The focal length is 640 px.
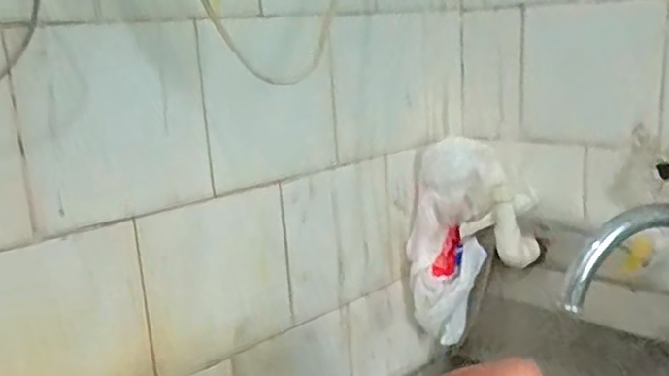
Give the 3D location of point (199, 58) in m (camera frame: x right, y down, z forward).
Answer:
(-0.114, -0.109, 0.535)

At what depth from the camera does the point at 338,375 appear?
66.2 cm

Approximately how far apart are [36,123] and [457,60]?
19.83 inches

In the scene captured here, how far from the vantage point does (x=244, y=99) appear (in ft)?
1.890

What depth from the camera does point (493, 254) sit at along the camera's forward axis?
29.28 inches

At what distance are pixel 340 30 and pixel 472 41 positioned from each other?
0.192 m

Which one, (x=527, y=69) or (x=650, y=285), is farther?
(x=527, y=69)

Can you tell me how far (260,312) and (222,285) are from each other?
55 mm

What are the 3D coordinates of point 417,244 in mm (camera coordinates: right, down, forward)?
(94, 64, 728)

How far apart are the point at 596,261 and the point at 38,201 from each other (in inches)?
15.93

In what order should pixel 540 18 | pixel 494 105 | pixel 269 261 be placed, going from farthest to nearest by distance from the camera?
pixel 494 105 → pixel 540 18 → pixel 269 261

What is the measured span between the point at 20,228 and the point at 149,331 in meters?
0.135

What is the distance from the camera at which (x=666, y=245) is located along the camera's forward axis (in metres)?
0.616

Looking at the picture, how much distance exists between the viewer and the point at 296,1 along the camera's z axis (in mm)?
650

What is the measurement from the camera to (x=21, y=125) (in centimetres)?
42.1

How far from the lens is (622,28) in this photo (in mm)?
644

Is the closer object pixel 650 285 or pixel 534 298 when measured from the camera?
pixel 650 285

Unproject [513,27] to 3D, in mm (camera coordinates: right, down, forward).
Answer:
(203, -182, 730)

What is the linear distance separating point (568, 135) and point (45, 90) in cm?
52.3

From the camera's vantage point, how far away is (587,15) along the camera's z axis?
2.150 ft

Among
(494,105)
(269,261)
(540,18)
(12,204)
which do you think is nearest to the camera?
(12,204)

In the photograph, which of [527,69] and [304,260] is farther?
[527,69]

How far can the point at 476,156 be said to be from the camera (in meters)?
0.699
